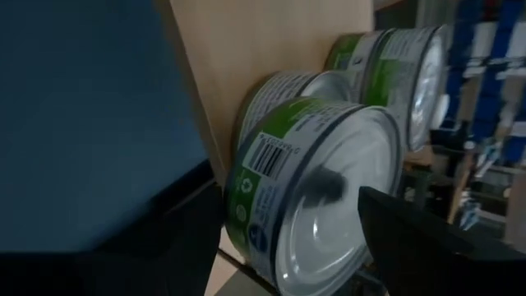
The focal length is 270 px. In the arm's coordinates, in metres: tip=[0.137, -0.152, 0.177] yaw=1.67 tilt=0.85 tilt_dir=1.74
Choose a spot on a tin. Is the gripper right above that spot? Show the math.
Tin: pixel (321, 185)
Where the gripper would land: (290, 195)
Offset right in the image ≈ 0.001 m
Offset up in the image ≈ 0.008 m
Image right, in the arm's axes = (cos(yaw), sin(yaw)) = (cos(1.67), sin(1.67)) = (-0.099, 0.995)
Image up, in the arm's axes = (-sin(yaw), cos(yaw)) = (-0.995, -0.099)
Move = offset right × image right + offset up × image up = 0.001 × (-0.099, 0.995) + 0.008 × (-0.995, -0.099) = (-0.008, 0.000) m
Target = tip + move = (0.137, -0.152) + (-0.008, 0.000) = (0.129, -0.152) m
Distance to move = √((-0.008)² + 0.000²) = 0.008 m
Lined up (within 0.02 m)? 0.008 < 0.02, so yes
